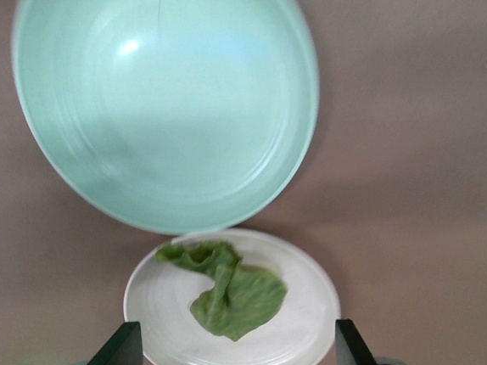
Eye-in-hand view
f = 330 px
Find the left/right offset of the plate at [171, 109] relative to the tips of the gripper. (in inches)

left 2.1 inches

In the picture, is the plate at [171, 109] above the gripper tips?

yes

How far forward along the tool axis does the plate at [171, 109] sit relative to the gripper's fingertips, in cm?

8.8 centimeters

